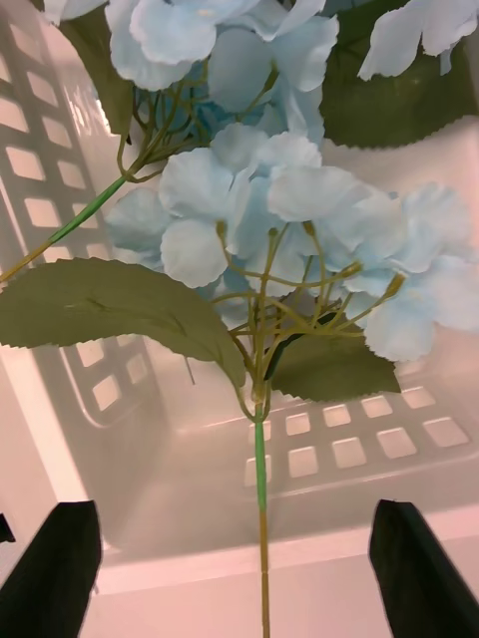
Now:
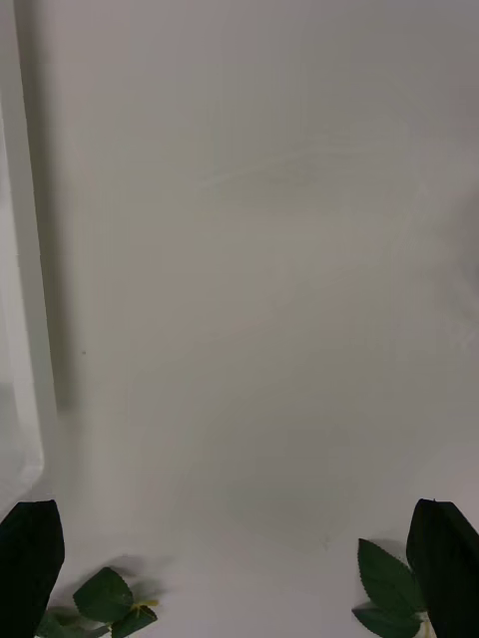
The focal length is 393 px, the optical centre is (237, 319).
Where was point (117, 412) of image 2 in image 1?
out of view
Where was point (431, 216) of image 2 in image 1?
out of view
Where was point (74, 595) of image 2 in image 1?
out of view
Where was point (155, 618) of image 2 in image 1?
out of view
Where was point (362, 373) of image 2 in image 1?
out of view
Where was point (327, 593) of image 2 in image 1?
out of view
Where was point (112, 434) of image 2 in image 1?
out of view
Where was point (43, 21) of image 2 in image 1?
out of view
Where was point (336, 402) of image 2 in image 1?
out of view
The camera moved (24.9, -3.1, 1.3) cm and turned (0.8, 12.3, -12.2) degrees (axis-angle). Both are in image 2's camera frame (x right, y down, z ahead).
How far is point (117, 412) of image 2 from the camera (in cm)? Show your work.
In image 1: out of view, so can't triangulate
Estimated depth ≈ 28.0 cm
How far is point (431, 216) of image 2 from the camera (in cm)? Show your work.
In image 1: out of view, so can't triangulate
Estimated depth ≈ 27.3 cm
